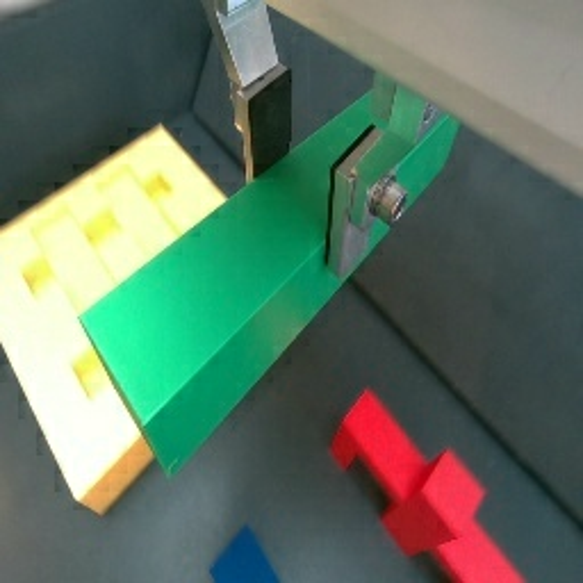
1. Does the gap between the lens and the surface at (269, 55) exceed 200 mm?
No
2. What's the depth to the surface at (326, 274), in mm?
Maybe 164 mm.
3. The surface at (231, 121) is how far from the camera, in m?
Maybe 0.491 m.
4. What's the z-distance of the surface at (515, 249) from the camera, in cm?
I'd estimate 33.4 cm.
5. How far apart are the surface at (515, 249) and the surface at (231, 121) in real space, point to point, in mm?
It's about 363 mm.
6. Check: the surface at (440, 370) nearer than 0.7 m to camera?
Yes
